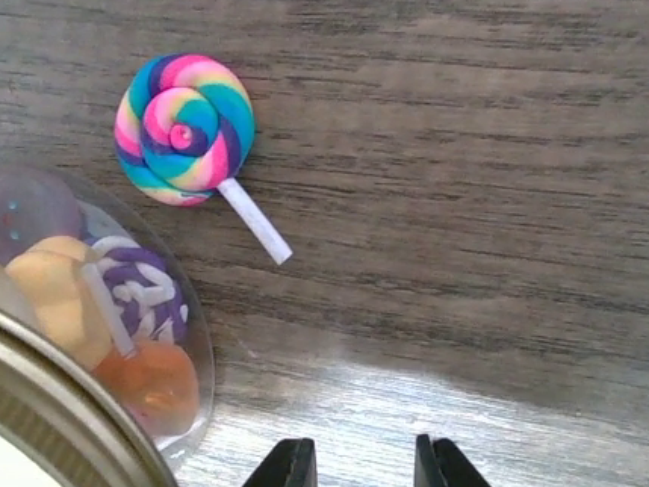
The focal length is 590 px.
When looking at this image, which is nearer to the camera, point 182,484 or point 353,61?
point 353,61

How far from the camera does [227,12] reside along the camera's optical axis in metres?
0.105

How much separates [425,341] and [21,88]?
3.68 inches

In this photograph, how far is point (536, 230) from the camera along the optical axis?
0.324 feet

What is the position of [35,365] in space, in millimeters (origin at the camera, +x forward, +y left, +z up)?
(75, 36, -15)

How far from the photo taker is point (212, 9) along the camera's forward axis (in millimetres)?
105

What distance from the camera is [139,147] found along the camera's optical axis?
11.0cm

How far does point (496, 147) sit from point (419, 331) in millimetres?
36

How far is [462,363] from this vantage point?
10.9cm

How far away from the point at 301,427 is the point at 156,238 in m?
0.049

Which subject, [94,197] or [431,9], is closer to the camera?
[431,9]

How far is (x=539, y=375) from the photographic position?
105 millimetres

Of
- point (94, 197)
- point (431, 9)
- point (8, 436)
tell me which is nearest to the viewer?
point (8, 436)

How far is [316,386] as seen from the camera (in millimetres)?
119

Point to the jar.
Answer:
[56,262]

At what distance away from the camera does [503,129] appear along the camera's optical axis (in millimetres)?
96

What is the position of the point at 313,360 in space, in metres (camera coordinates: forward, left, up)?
(0.117, 0.002, -0.023)

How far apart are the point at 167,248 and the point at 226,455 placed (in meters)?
0.048
